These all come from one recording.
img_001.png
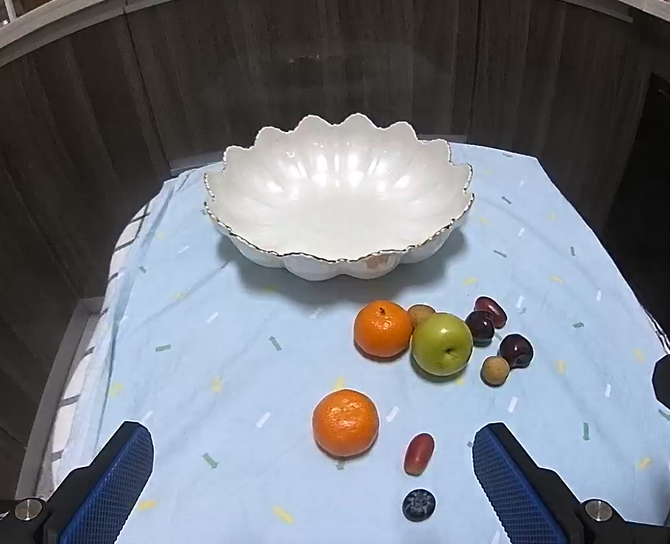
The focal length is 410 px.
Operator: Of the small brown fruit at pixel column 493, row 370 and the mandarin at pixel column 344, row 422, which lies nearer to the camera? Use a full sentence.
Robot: Between the small brown fruit at pixel column 493, row 370 and the mandarin at pixel column 344, row 422, the one more in the foreground is the mandarin.
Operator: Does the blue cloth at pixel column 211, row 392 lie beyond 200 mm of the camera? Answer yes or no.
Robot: Yes
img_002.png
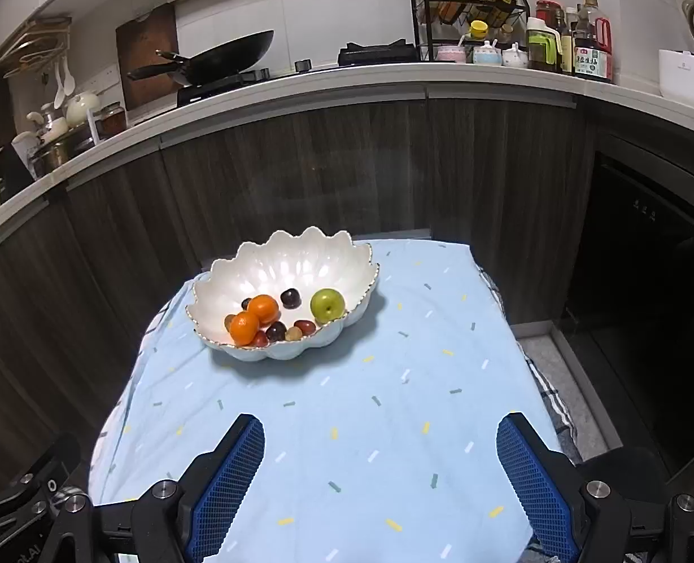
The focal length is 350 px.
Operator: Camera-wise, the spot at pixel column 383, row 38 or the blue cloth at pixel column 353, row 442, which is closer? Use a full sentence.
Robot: Of the spot at pixel column 383, row 38 and the blue cloth at pixel column 353, row 442, the one in front from the camera's view is the blue cloth at pixel column 353, row 442.
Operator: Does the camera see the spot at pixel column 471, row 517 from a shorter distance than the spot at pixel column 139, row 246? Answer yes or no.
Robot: Yes
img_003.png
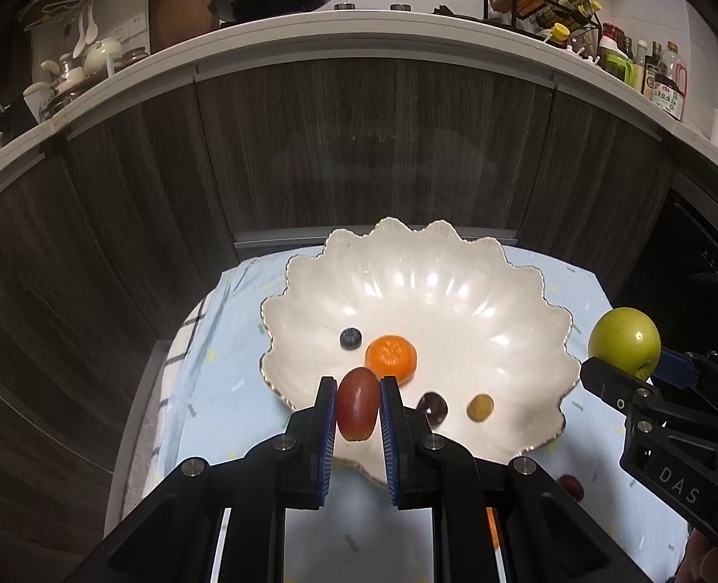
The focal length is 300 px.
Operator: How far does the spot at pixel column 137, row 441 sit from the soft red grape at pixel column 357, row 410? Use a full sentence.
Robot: The real-world distance between the soft red grape at pixel column 357, row 410 and the spot at pixel column 137, row 441 is approximately 890 mm.
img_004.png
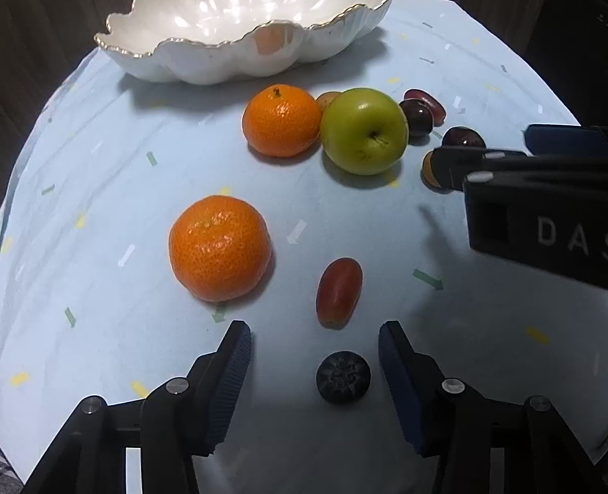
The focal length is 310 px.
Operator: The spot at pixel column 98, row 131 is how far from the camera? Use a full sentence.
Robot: The image puts the spot at pixel column 98, row 131 at a depth of 204 mm.
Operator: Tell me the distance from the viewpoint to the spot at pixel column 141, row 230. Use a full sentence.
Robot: The range from the camera to the spot at pixel column 141, row 230 is 157 mm.
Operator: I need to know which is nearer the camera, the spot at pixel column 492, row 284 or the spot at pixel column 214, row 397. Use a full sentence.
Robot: Measured from the camera, the closer of the spot at pixel column 492, row 284 and the spot at pixel column 214, row 397 is the spot at pixel column 214, row 397.
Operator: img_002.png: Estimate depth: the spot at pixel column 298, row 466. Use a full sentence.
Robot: The depth of the spot at pixel column 298, row 466 is 311 mm.
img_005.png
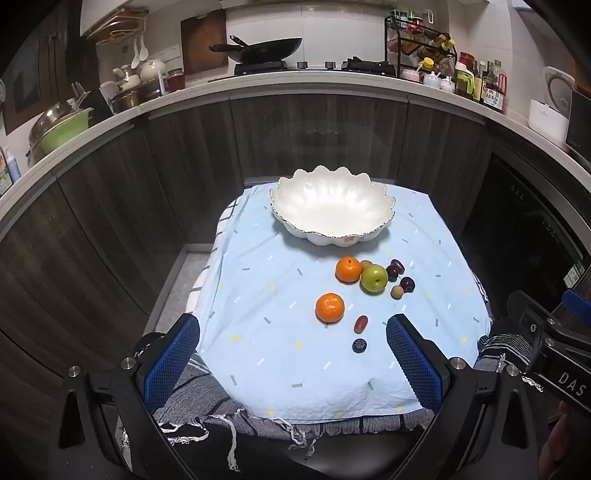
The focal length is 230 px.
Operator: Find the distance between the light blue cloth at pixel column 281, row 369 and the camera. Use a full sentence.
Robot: Looking through the camera, the light blue cloth at pixel column 281, row 369 is about 289 mm away.
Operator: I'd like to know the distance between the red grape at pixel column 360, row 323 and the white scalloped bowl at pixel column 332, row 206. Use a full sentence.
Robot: As the crow flies, the red grape at pixel column 360, row 323 to the white scalloped bowl at pixel column 332, row 206 is 330 mm.
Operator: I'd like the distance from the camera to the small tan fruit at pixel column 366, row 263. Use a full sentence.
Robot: Measured from the camera, the small tan fruit at pixel column 366, row 263 is 402 mm away.
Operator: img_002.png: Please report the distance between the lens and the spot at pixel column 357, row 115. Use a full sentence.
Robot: From where the picture was taken, the spot at pixel column 357, row 115 is about 657 mm away.
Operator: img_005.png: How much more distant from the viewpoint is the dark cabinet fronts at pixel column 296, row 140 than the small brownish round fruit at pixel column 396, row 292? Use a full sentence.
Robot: The camera's distance to the dark cabinet fronts at pixel column 296, row 140 is greater than its distance to the small brownish round fruit at pixel column 396, row 292 by 344 mm.
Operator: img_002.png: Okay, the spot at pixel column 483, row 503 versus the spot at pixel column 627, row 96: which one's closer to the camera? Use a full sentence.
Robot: For the spot at pixel column 483, row 503 versus the spot at pixel column 627, row 96, closer to the camera is the spot at pixel column 483, row 503.
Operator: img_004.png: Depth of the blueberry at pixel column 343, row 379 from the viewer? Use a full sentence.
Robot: From where the picture was taken, the blueberry at pixel column 343, row 379 is about 108 mm away.
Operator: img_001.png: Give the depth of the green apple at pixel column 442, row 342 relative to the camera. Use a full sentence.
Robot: The green apple at pixel column 442, row 342 lies at roughly 286 mm from the camera.
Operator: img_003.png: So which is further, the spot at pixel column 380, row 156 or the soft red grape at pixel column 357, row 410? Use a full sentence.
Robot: In terms of distance to the camera, between the spot at pixel column 380, row 156 and the soft red grape at pixel column 357, row 410 the larger belongs to the spot at pixel column 380, row 156.
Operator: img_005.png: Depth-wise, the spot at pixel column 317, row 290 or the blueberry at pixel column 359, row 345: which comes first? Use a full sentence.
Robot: Between the spot at pixel column 317, row 290 and the blueberry at pixel column 359, row 345, the one more in the foreground is the blueberry at pixel column 359, row 345.
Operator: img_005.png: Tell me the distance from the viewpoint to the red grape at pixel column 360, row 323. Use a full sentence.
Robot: As far as I can tell, the red grape at pixel column 360, row 323 is 326 mm from the camera.
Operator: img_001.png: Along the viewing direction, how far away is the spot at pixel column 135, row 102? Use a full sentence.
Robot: The camera is separated from the spot at pixel column 135, row 102 by 624 mm.
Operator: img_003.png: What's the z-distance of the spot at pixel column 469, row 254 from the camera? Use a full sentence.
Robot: The spot at pixel column 469, row 254 sits 327 mm from the camera.
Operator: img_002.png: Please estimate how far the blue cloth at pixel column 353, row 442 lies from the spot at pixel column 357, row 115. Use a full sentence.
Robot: Between the blue cloth at pixel column 353, row 442 and the spot at pixel column 357, row 115, the distance is 602 mm.
